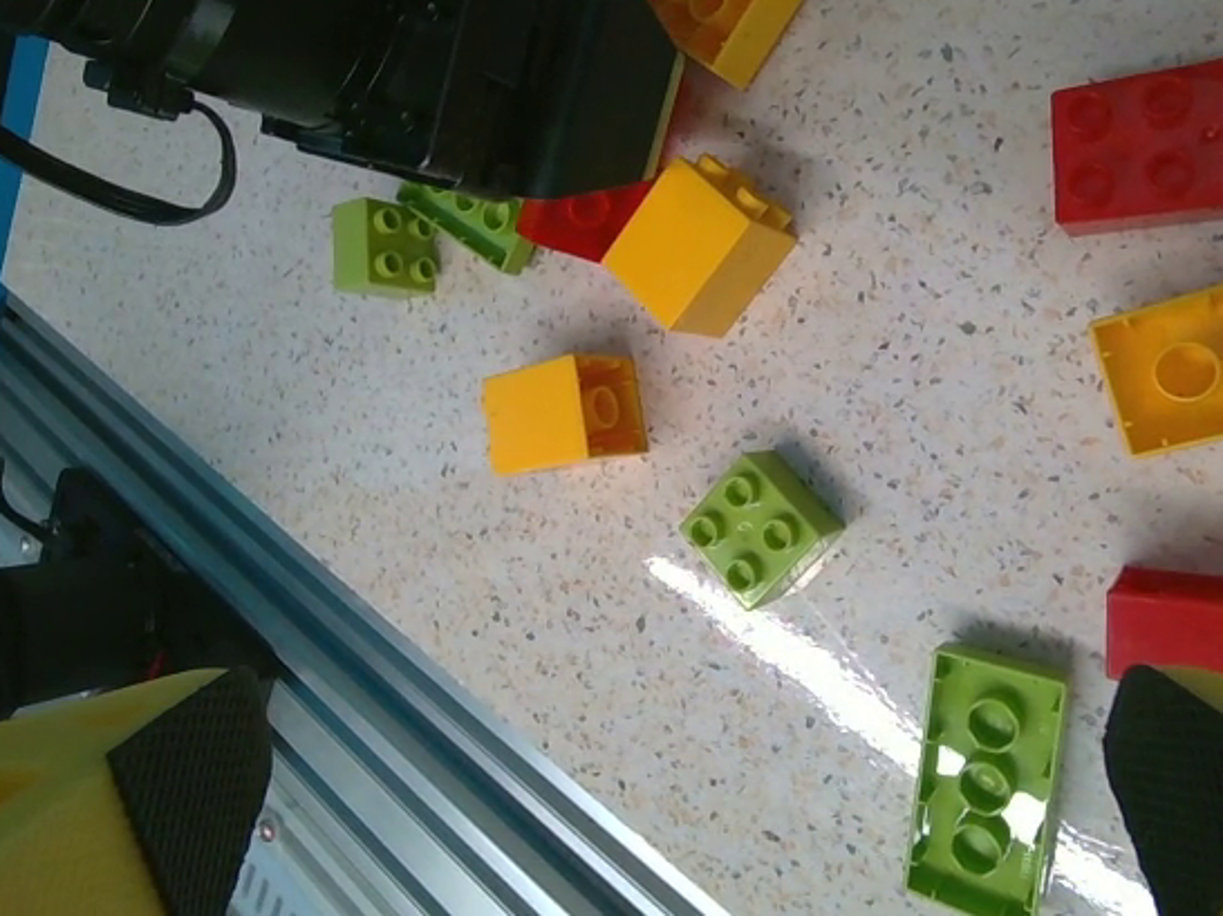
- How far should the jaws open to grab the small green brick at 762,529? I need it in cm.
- about 3.4 centimeters
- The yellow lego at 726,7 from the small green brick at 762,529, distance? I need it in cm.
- about 14.5 centimeters
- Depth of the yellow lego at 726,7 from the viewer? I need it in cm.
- about 24.5 centimeters
